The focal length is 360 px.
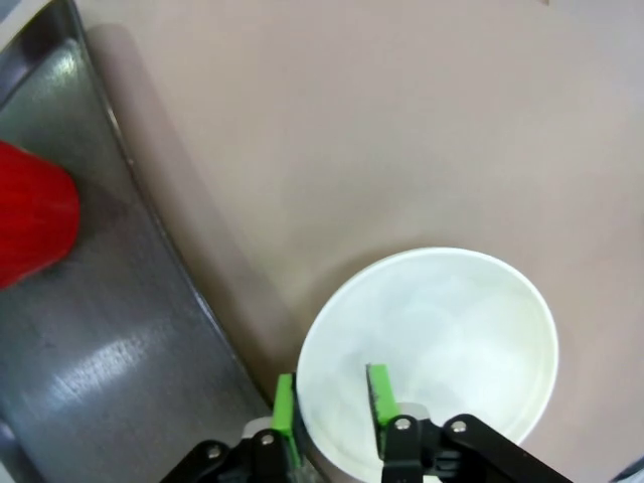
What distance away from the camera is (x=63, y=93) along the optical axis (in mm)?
154

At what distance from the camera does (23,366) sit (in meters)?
0.170

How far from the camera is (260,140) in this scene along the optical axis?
165 millimetres

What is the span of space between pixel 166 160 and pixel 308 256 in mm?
84

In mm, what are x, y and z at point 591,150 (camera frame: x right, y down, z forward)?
(170, -61, 172)

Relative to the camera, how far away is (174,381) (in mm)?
163

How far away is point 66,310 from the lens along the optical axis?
16.2cm

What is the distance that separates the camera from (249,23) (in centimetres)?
15.9

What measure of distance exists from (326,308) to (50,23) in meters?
0.223

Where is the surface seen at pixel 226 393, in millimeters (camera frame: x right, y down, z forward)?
(-43, 71, 166)

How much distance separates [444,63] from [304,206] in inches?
4.18

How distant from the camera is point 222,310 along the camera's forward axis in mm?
171

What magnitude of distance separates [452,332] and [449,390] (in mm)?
29

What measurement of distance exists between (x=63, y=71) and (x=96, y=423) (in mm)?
201

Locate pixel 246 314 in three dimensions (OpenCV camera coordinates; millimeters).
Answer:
(-33, 31, 172)

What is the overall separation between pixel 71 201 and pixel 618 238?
0.318 meters

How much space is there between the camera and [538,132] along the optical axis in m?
0.171

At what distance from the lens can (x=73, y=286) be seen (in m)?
0.161
